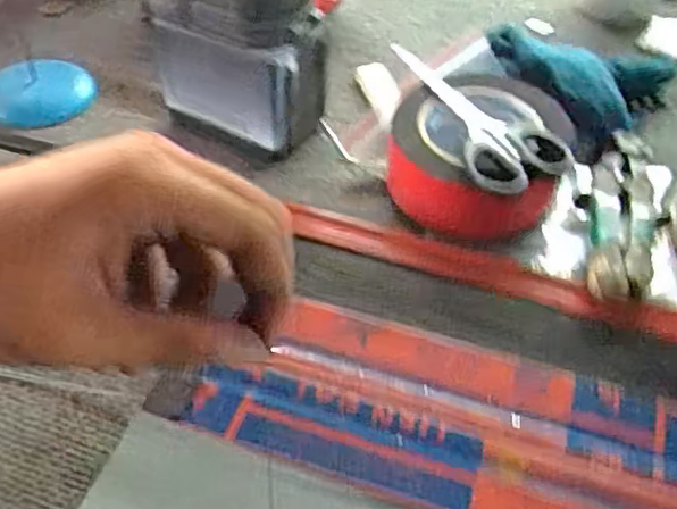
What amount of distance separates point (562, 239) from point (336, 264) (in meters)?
0.16

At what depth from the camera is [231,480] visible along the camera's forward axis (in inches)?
13.05

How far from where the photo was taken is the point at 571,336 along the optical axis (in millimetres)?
387

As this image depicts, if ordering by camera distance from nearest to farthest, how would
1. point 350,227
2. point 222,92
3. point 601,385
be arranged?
point 601,385 < point 350,227 < point 222,92

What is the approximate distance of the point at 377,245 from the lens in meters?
0.43

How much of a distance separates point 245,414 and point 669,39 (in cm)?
58.3

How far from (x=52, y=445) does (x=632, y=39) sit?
0.61 m

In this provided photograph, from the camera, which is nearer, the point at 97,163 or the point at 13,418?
the point at 97,163

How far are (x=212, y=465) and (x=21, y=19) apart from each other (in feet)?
1.68

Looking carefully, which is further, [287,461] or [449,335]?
[449,335]

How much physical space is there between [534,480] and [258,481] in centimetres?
13.3

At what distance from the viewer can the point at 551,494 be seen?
1.072 feet

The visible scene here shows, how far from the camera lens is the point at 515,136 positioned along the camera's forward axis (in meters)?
0.45

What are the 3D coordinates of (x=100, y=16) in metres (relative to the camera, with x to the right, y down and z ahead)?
(-0.225, -0.225, 0.650)

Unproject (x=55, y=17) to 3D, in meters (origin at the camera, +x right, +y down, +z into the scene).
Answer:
(-0.267, -0.223, 0.648)

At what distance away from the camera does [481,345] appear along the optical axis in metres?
0.39

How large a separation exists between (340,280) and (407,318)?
0.05 m

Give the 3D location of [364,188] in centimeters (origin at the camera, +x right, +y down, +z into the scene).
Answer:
(1.9, -4.8, 49.9)

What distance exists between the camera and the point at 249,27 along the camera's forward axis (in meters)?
0.45

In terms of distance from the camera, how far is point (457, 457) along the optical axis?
34.1cm

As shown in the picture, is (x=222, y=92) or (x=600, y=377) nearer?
(x=600, y=377)

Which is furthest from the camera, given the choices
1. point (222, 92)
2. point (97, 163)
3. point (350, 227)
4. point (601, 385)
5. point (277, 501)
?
point (222, 92)

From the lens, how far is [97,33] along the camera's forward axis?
0.64 m
